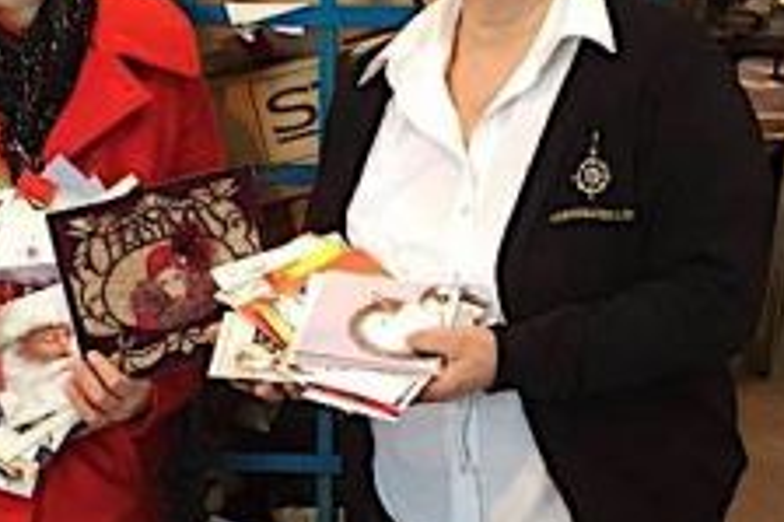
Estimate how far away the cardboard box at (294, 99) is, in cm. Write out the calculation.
Opposite edges: (208, 55), (370, 55)
Actual size ≈ 19.1 cm
Size in the image = 370 - 208 = 162 px
Focal length ≈ 1910 px
Distance = focal length * actual size / size in the image = 1910 * 19.1 / 162 = 225.2 cm
